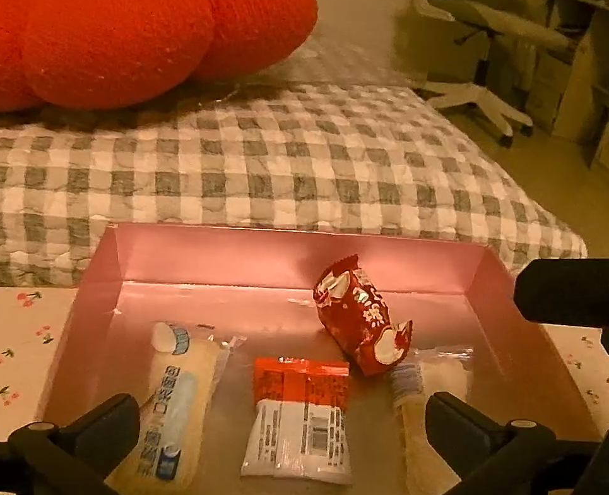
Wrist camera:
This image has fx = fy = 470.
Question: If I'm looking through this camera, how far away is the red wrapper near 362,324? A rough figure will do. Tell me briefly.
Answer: 10 in.

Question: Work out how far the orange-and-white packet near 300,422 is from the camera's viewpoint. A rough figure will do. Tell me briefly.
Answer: Looks like 8 in.

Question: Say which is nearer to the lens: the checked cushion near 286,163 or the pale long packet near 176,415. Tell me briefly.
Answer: the pale long packet

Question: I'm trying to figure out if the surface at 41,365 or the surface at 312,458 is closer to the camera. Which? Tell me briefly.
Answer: The surface at 312,458 is the nearer one.

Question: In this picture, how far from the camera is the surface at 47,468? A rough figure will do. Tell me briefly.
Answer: Approximately 3 in.

